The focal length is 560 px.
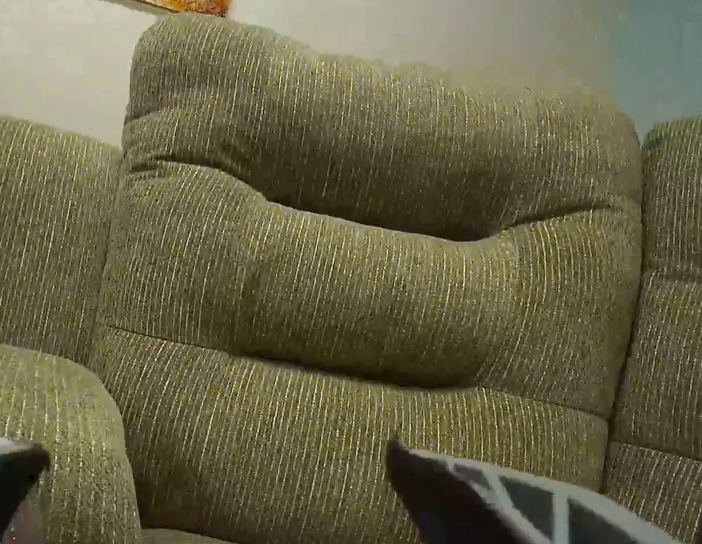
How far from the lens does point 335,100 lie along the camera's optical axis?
2.347 ft

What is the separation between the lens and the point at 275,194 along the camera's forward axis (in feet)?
2.348

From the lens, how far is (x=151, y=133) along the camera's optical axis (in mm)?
692

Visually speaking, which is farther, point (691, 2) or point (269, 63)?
point (691, 2)

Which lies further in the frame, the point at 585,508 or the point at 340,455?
the point at 340,455

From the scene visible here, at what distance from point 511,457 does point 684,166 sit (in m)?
0.447

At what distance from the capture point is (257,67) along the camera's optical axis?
70.7cm

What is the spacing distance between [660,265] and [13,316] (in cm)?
80.6

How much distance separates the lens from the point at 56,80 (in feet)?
3.079

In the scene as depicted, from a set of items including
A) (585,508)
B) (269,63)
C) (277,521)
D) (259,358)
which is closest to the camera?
(585,508)

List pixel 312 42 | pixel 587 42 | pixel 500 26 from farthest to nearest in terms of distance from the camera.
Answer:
pixel 587 42
pixel 500 26
pixel 312 42

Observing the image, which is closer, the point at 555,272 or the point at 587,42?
the point at 555,272

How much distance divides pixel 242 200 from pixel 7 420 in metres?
0.431

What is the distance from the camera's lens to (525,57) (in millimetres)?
1479

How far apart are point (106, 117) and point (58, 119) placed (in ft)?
0.297

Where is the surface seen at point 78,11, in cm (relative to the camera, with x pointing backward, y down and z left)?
(-95.0, -50.4, 49.5)

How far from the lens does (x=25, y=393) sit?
343 millimetres

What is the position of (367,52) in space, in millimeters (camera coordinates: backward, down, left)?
(-1259, -489, -46)

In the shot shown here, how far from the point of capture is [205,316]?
62.2 cm

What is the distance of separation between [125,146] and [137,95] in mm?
74

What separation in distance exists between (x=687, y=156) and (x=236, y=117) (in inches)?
23.11

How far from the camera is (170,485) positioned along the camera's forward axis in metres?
0.560

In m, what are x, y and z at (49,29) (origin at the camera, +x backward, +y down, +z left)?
(-0.926, -0.464, 0.541)
